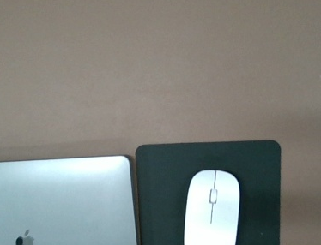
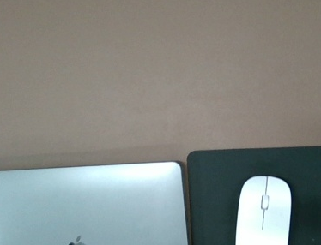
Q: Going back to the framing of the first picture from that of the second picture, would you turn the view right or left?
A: Right
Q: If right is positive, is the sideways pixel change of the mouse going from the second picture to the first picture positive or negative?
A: Negative
